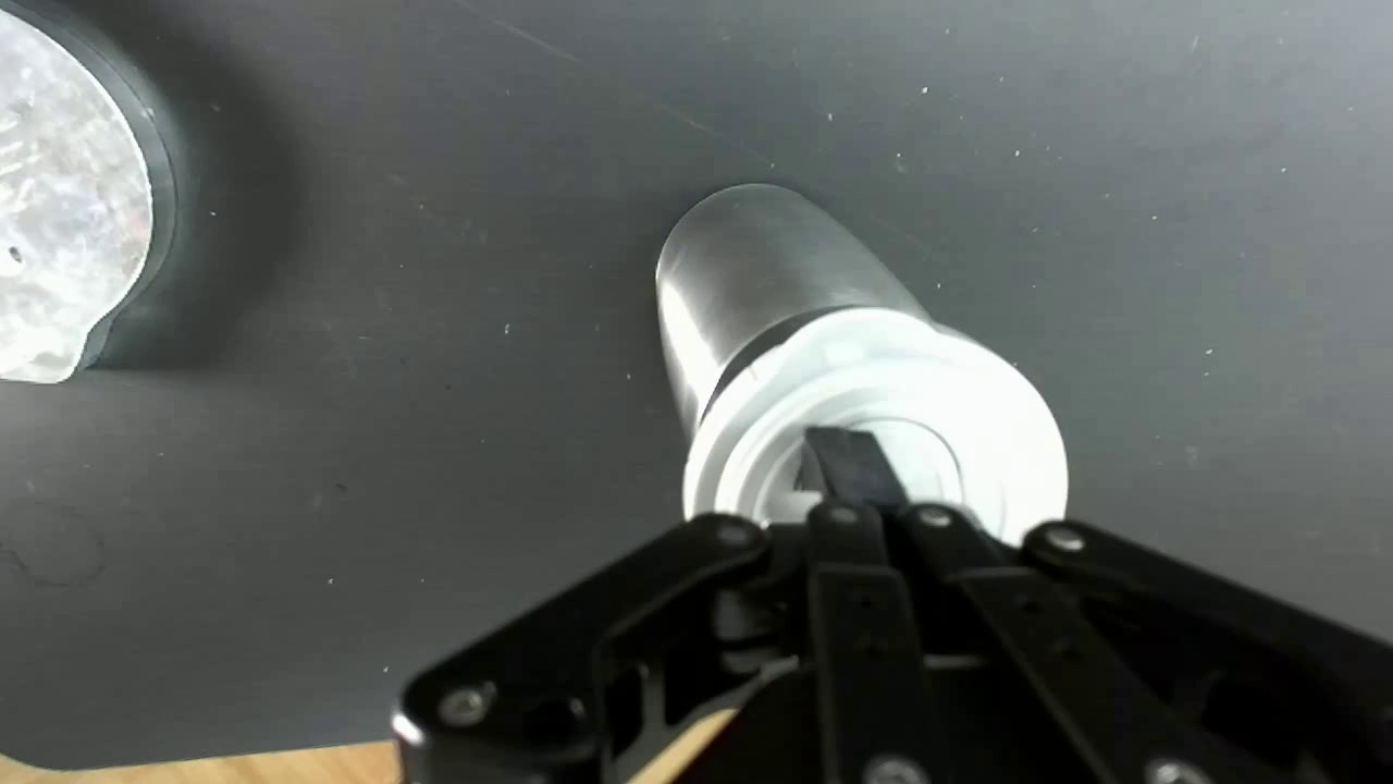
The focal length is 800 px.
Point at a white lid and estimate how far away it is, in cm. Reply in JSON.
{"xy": [877, 371], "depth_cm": 16.4}
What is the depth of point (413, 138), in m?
0.37
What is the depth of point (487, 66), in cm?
35.7
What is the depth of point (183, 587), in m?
0.45
